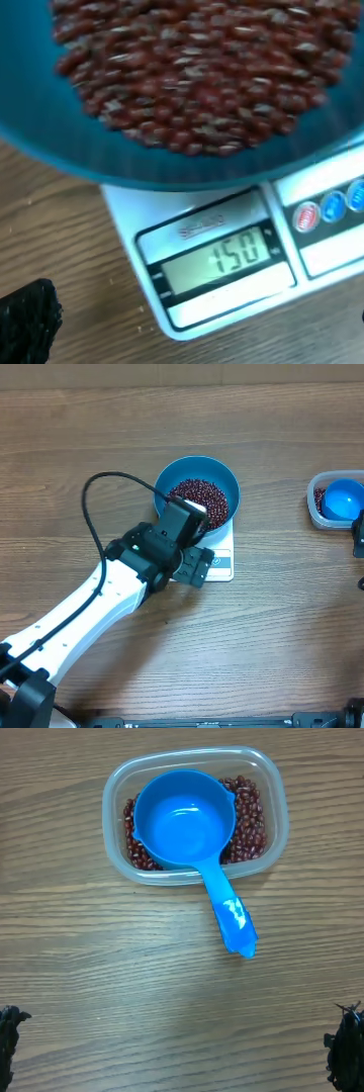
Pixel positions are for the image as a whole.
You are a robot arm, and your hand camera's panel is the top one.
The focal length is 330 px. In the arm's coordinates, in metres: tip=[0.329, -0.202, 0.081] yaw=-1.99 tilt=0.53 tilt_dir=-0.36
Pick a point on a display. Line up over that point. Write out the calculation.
Display: pixel (223, 256)
Going straight down, the gripper lands at: (221, 259)
Gap right in the picture ≈ 0.001 m
Gap up in the picture ≈ 0.002 m
Picture right, in the arm's axes = (cos(yaw), sin(yaw)) = (cos(-1.99), sin(-1.99)) = (-0.407, -0.913)
Picture up, in the arm's axes = (-sin(yaw), cos(yaw)) = (0.913, -0.407)
Move = gap right × picture right + gap up × picture up = 0.001 × (-0.407, -0.913) + 0.002 × (0.913, -0.407) = (0.001, -0.002) m
New position = tip + move = (0.329, -0.202) + (0.001, -0.002) = (0.330, -0.204) m
Distance to move = √(0.001² + (-0.002)²) = 0.002 m
Lined up already (within 0.02 m)? 0.002 < 0.02, so yes
